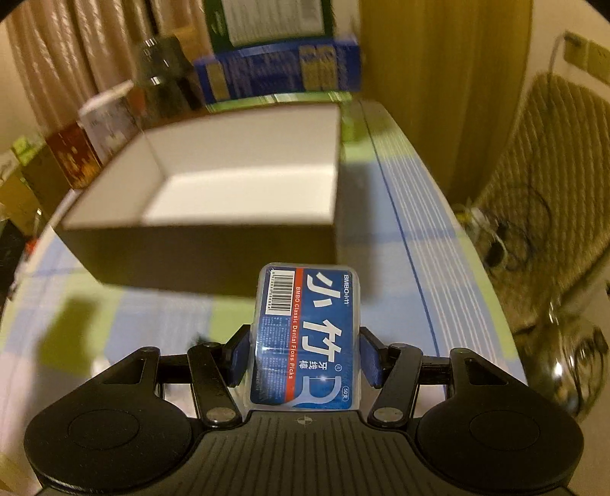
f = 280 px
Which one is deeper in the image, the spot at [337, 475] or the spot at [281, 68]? spot at [281, 68]
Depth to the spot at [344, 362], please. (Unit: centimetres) 12.0
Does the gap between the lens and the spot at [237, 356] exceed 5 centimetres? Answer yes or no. yes
